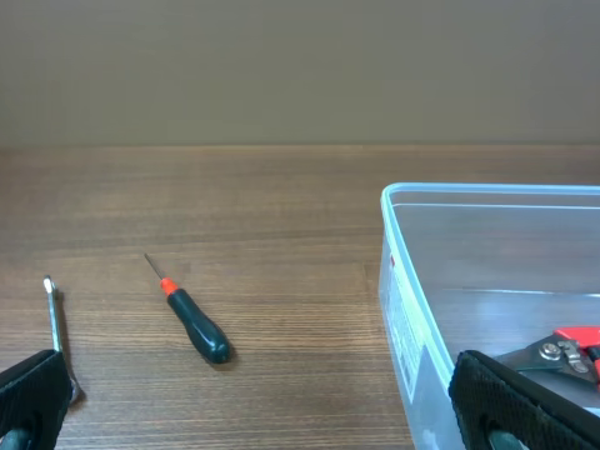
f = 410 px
Q1. distance left right from fingers to the container located at (516, 261)?
A1. Right 8.1 in

Q2. how far is the screwdriver located at (208, 338) off the gripper centerline, left or right?
A2. Left 1.6 in

Q3. How far does the hand have to reach forward to get level with the screwdriver located at (208, 338)?
A3. About 6.2 in

Q4. Suppose you drive the end effector forward by 3.3 in. Would you still come up short of the container located at (516, 261)? Return a boolean.
A4. True

